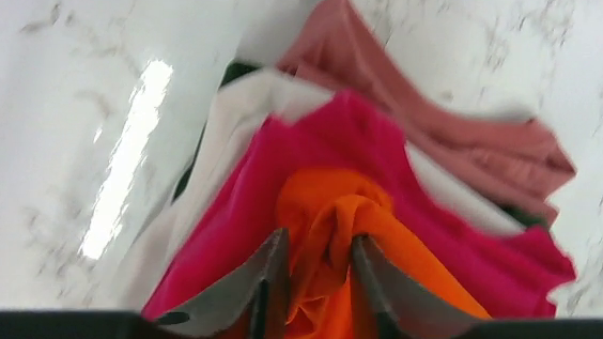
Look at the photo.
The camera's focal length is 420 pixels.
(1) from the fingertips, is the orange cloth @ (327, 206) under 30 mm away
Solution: yes
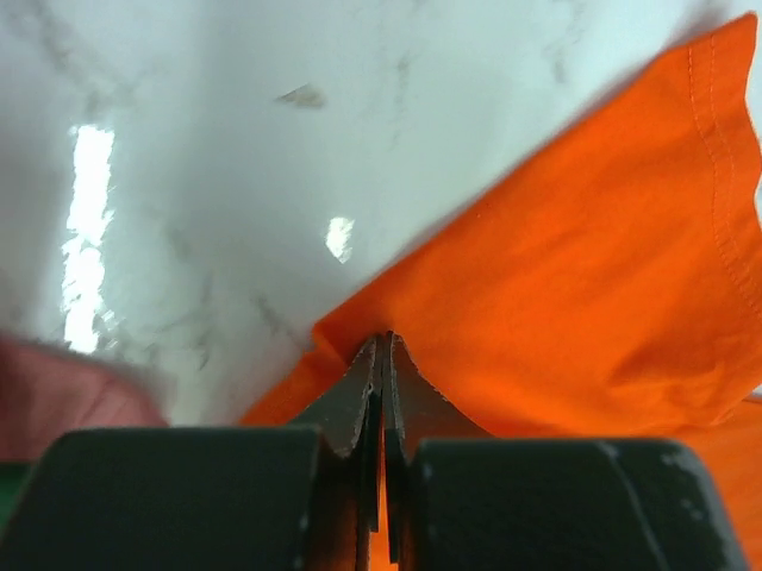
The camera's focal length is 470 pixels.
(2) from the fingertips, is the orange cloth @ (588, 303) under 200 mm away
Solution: yes
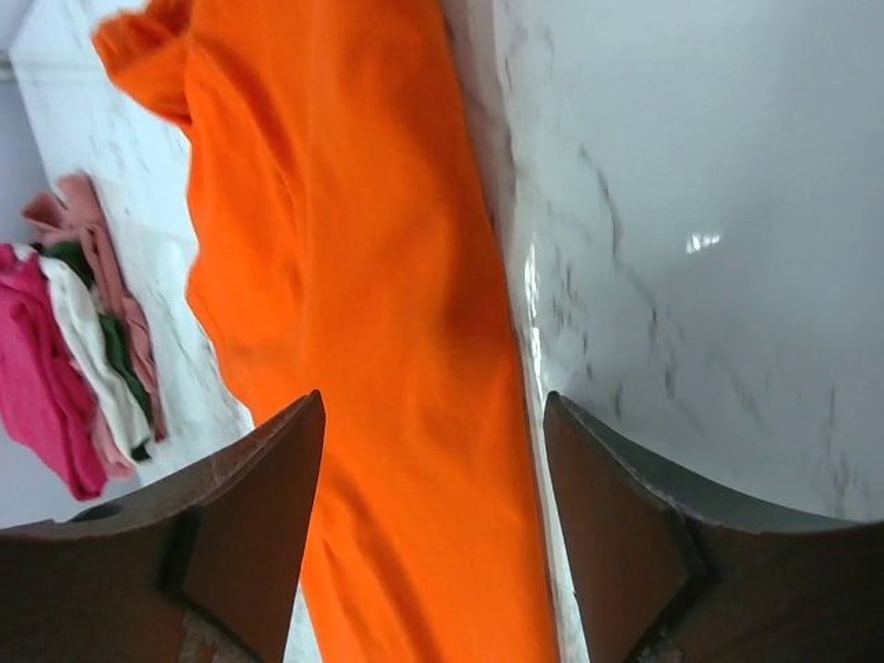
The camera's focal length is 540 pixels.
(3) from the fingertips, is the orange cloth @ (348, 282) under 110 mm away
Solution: yes
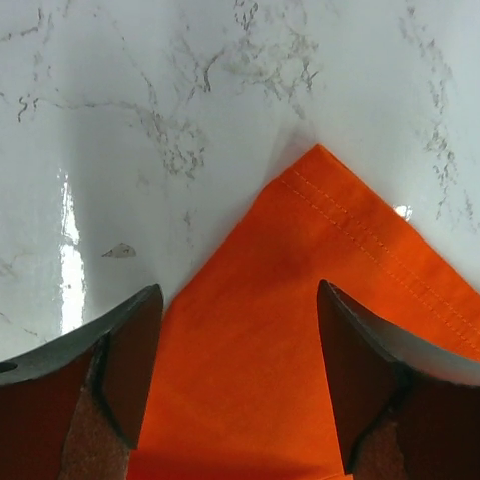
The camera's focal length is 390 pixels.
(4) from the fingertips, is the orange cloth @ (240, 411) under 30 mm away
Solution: no
